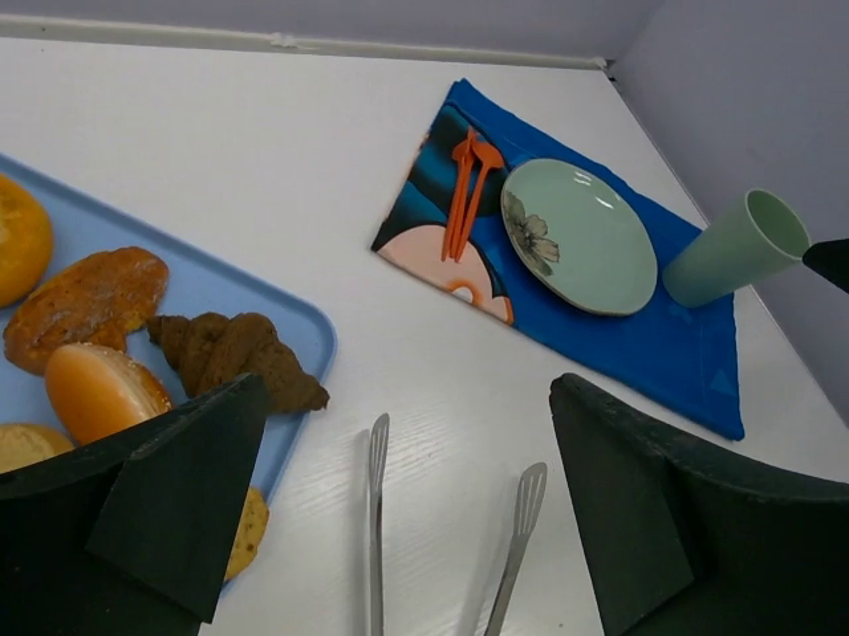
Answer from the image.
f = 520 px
Going by the photo, to move the oblong brown roll at (x=85, y=305) to where the dark croissant at (x=239, y=351) is, would you go right or left?
Options: right | left
right
Direction check: does moving the dark croissant at (x=239, y=351) to the round bun at (x=100, y=391) mean going left or right in the image?
Options: left | right
left
